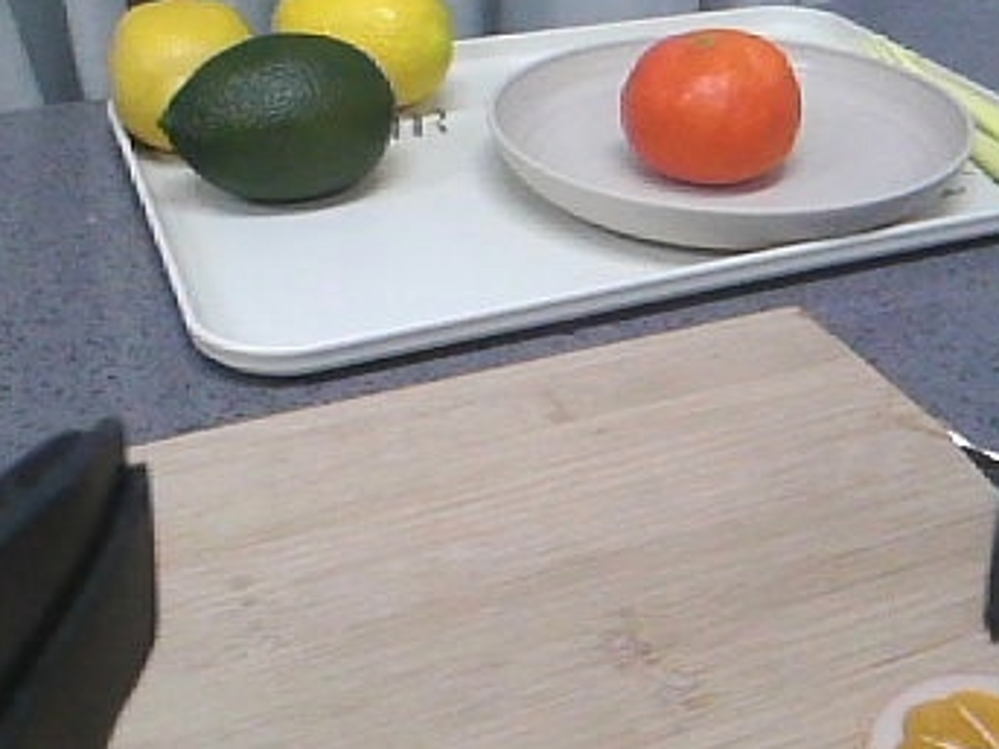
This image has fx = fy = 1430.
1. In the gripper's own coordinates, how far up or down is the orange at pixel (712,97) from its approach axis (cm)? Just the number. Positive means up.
-9
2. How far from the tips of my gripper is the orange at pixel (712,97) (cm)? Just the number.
44
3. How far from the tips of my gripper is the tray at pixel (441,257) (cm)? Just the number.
41
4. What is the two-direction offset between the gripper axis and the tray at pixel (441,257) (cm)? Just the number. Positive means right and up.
(-4, -13)
